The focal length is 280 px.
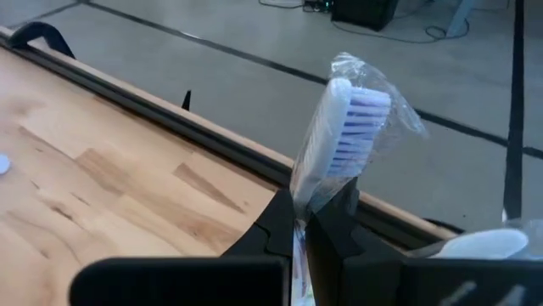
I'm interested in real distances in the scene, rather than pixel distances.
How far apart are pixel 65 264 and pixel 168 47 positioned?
2242mm

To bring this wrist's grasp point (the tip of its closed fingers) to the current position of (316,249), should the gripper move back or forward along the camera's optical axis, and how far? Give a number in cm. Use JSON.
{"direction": "back", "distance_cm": 3.0}

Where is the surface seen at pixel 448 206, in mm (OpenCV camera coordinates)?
(812, 241, 1257)

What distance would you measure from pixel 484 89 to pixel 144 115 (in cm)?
220.3

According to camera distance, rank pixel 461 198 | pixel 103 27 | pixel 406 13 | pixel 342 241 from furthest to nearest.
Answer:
pixel 406 13, pixel 103 27, pixel 461 198, pixel 342 241

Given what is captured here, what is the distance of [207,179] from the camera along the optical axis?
12.60 inches

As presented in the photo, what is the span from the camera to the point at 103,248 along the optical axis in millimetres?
265

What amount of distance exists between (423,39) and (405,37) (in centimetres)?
14.9

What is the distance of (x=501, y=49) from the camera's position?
2.182m

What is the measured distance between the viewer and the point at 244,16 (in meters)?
2.573

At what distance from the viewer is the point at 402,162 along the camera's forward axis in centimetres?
142.7

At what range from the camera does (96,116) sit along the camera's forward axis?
38.8 cm

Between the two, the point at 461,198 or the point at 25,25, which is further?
the point at 461,198

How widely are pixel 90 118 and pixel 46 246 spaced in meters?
0.186

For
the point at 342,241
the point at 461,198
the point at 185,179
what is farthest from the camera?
the point at 461,198

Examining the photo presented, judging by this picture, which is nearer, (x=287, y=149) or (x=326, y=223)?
(x=326, y=223)

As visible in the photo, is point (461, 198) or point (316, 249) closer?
point (316, 249)

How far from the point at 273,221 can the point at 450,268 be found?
0.155ft

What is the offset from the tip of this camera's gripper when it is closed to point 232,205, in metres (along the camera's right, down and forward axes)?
(-0.053, 0.036, 0.189)

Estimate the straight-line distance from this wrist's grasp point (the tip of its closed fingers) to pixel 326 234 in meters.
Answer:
0.040

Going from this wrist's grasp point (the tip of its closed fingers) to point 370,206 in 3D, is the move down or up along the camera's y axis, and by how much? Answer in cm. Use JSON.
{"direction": "down", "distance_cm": 3.3}

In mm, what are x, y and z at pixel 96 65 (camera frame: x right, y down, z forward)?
(-1272, -642, 1984)

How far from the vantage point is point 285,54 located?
213.4 cm

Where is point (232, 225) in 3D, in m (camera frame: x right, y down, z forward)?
(-0.040, 0.073, 0.283)

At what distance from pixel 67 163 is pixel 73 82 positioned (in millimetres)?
179

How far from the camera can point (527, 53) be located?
84.41 inches

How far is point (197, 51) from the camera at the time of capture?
215.2cm
